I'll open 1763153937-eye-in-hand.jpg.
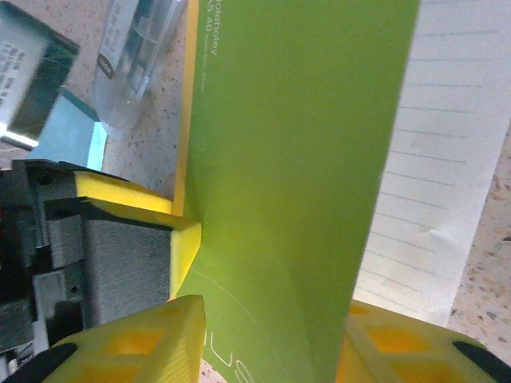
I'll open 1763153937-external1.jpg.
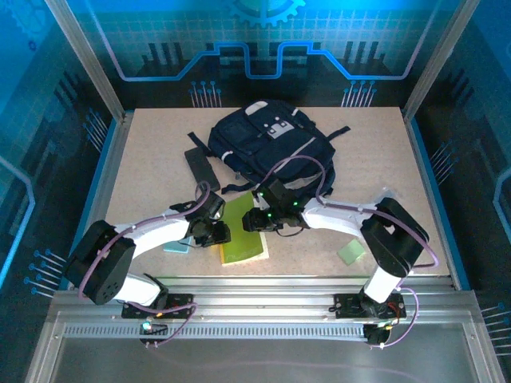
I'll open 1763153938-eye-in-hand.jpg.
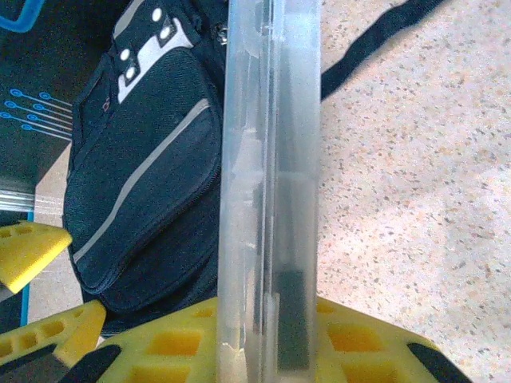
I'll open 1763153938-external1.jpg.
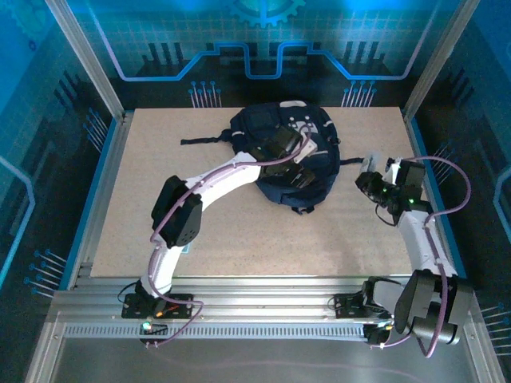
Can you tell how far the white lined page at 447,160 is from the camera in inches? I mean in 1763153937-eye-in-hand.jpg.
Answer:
4
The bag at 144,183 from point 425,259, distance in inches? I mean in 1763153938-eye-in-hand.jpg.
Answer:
9
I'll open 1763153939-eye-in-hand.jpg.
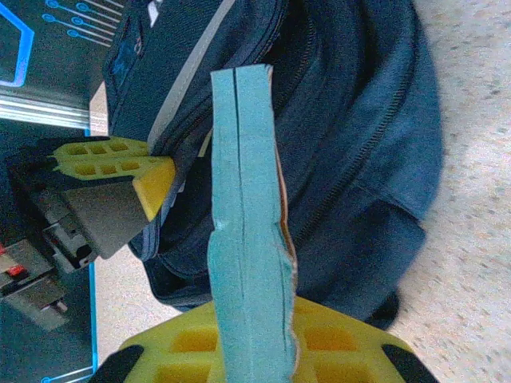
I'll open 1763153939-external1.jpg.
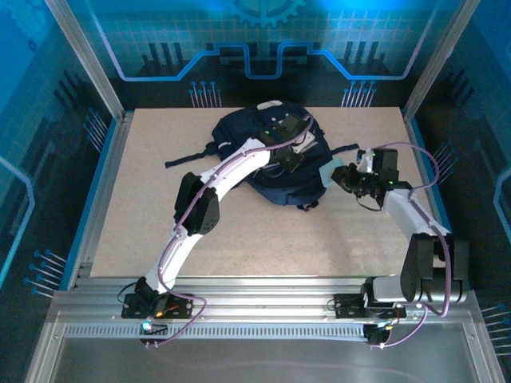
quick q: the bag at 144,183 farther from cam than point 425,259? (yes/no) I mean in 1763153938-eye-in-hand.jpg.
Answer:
yes
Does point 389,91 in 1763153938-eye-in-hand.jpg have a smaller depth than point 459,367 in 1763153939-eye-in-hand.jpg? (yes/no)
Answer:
no
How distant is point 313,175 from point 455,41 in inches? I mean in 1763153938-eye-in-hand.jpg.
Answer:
8
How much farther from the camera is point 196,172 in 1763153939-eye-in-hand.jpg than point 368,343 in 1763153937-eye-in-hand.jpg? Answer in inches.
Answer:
6
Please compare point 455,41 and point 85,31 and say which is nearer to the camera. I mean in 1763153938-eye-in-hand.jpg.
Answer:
point 455,41
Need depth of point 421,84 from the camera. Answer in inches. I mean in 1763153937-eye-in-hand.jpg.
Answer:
4
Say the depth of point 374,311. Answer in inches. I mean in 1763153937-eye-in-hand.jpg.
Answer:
3
